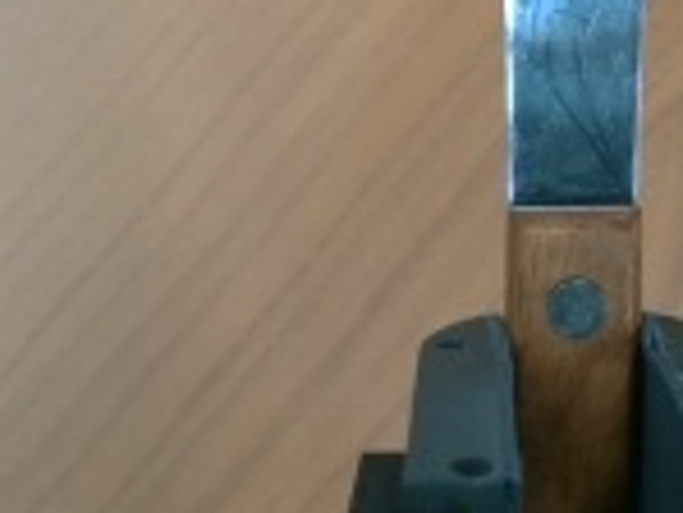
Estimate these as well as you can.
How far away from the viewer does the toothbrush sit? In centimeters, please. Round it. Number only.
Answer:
not found
If you stretched a string from the spot at pixel <268, 162> straight to the brown riveted handle at pixel <575, 446>, how long would it be? In centimeters, please. Round it. Number only.
Answer:
10
The spot at pixel <598, 70> from the spot at pixel <313, 194>, distance? In centimeters, please. Round it. Number only.
Answer:
9
From this vantage point, how far off is the spot at pixel <547, 20>? In centimeters, please. Round it. Number only.
Answer:
9
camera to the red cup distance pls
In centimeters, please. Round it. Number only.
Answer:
no red cup in view
